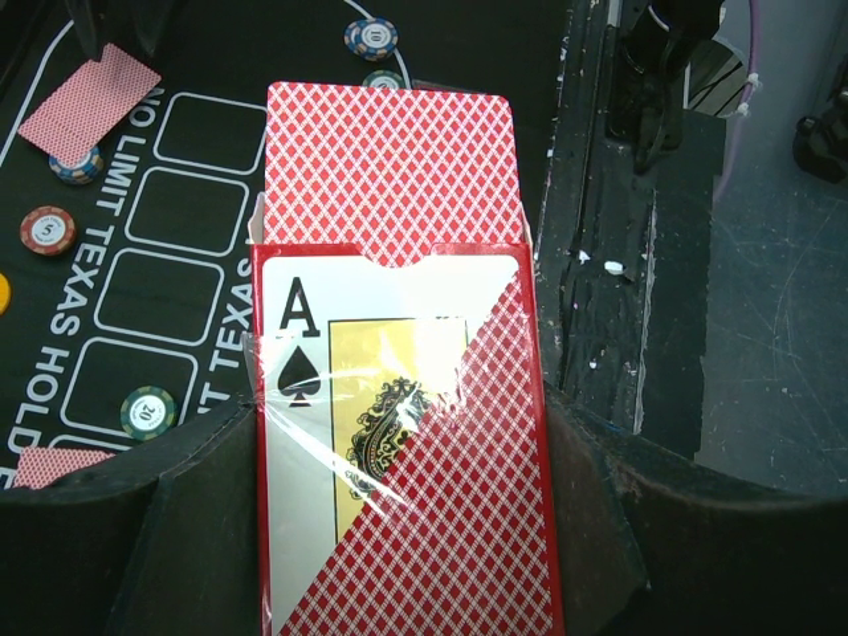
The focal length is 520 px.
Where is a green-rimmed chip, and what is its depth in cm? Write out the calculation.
Location: (149, 410)
Opposite edges: (128, 432), (167, 393)
Span in pixels = sqrt((167 - 128)^2 + (432 - 393)^2) = 55 px
Real span: about 4.0 cm
Distance = focal length * real span / span in pixels = 520 * 4.0 / 55 = 37.8 cm
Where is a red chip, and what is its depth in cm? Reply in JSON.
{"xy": [48, 228], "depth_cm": 41.6}
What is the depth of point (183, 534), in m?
0.08
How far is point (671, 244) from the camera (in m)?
0.47
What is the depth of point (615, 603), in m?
0.08
